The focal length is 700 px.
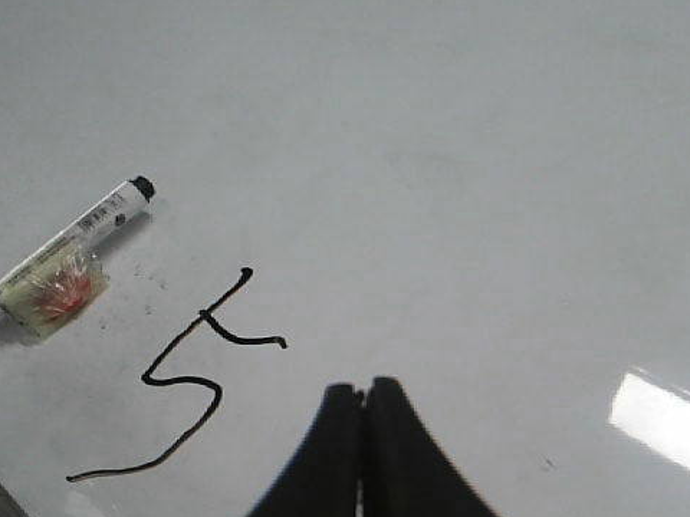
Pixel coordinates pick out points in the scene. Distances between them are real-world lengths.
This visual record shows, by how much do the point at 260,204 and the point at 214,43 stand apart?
0.155m

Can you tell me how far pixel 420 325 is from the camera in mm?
314

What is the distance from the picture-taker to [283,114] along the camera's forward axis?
419 millimetres

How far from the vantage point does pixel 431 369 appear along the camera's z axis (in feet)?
0.986

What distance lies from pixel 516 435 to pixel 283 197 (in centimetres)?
17.7

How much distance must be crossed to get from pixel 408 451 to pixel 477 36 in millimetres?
375

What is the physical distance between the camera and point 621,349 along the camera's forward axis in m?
0.287

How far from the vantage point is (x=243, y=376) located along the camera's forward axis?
0.320 meters

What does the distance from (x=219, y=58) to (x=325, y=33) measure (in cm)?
7.2

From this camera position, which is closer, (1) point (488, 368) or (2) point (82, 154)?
(1) point (488, 368)

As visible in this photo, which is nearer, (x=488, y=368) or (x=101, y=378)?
(x=488, y=368)

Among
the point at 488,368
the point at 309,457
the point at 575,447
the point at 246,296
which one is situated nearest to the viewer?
the point at 309,457

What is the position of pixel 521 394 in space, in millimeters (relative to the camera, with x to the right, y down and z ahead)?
(72, 55, 285)

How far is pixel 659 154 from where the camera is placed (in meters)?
0.339

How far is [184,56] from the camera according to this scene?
47.5 cm

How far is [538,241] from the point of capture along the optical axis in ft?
1.070

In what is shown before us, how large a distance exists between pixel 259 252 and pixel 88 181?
0.131 metres

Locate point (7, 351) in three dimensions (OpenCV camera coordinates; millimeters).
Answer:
(-168, 46, 361)

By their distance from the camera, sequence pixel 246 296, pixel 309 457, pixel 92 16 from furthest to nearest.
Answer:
1. pixel 92 16
2. pixel 246 296
3. pixel 309 457

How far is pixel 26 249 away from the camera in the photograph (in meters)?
0.401

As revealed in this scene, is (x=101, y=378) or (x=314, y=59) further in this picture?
(x=314, y=59)

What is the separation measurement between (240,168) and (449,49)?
0.473 ft

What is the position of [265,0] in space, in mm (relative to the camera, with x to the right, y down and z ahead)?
(-56, -180, 492)
